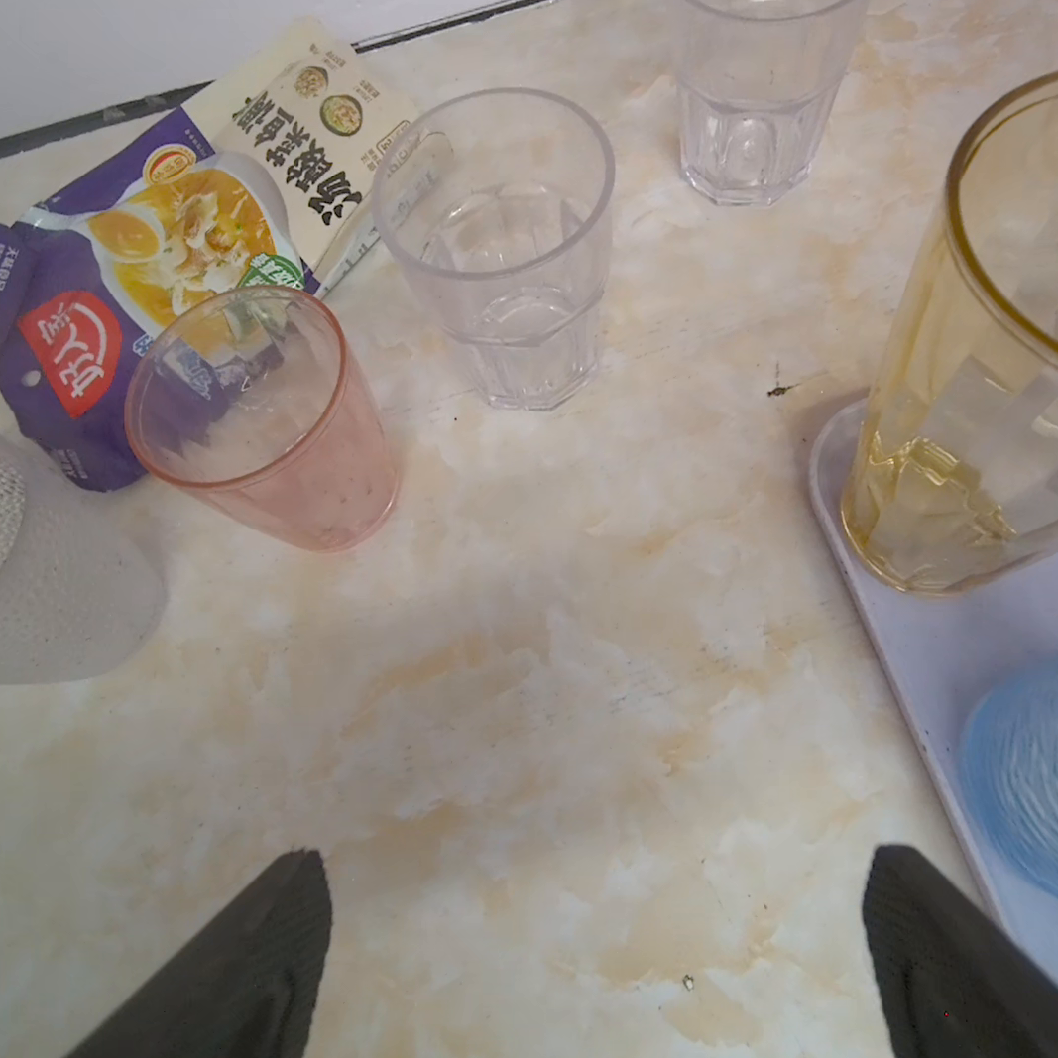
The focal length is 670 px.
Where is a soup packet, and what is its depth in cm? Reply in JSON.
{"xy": [224, 203], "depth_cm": 33.4}
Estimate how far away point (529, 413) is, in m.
0.293
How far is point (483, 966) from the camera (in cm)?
21.3
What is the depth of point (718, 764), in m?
0.230
